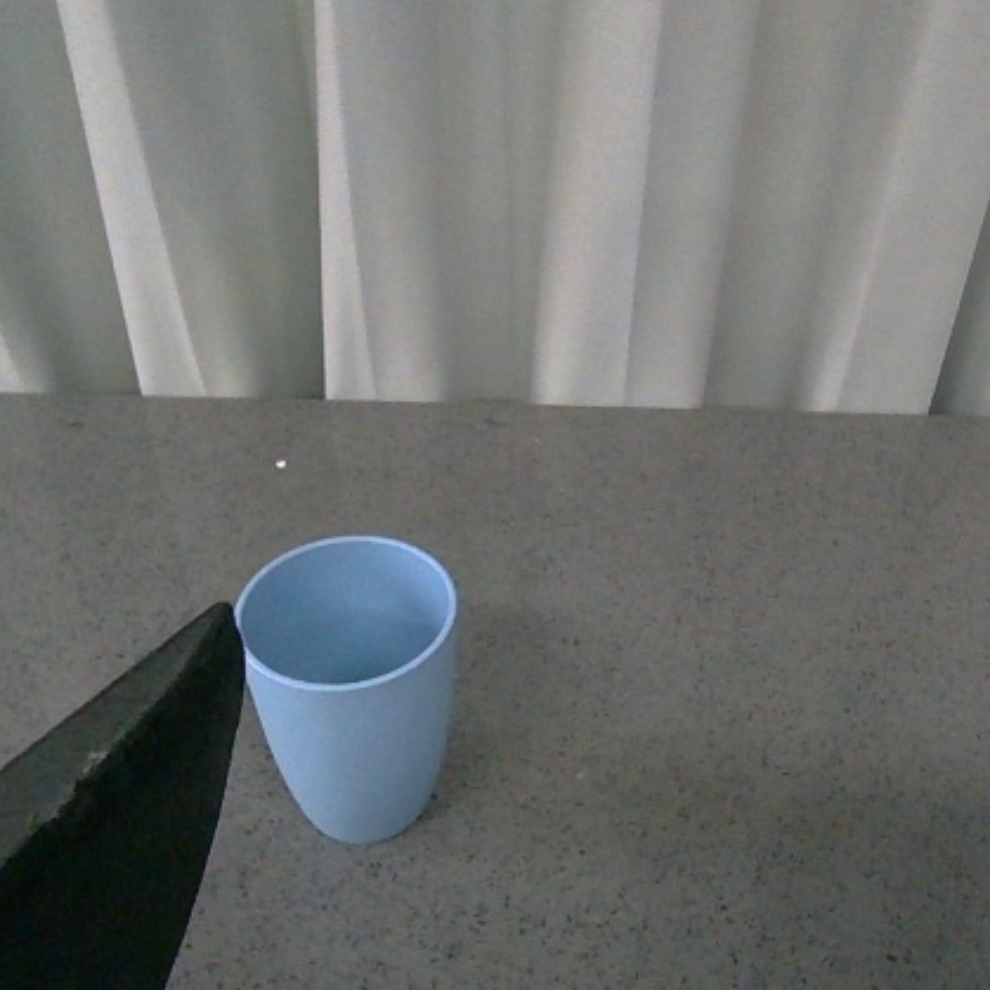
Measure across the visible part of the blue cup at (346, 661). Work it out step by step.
True span ~ 11.9 cm
Endpoints: (346, 537), (346, 839)
Span in the image = 839 - 537 = 302 px
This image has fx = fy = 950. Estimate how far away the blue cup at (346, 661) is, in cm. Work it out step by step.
Depth = focal length * true span / span in the image = 950 * 11.9 / 302 = 37.4 cm
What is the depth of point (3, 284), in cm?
62.9
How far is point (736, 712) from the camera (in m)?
0.439
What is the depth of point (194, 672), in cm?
8.6
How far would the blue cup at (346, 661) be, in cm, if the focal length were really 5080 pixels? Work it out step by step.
Depth = focal length * true span / span in the image = 5080 * 11.9 / 302 = 200.2 cm
